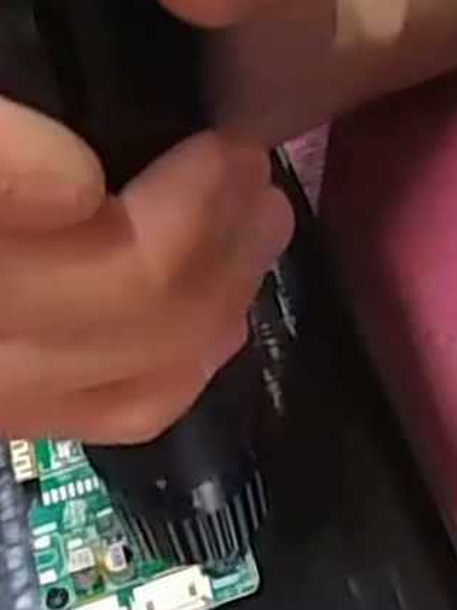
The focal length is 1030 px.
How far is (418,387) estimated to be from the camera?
282mm

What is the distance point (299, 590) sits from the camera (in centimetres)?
25.3

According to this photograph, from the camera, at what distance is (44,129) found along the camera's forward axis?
111 millimetres

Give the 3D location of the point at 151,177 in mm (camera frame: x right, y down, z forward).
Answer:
(-10, -16, 128)

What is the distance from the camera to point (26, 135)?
0.361 feet

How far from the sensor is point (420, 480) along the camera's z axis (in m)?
0.27

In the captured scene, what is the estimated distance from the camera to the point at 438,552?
257 millimetres

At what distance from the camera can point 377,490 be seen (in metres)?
0.26

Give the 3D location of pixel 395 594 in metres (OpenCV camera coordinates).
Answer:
(0.039, 0.067, 0.252)

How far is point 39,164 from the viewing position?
11.1 centimetres

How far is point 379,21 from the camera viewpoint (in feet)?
0.83
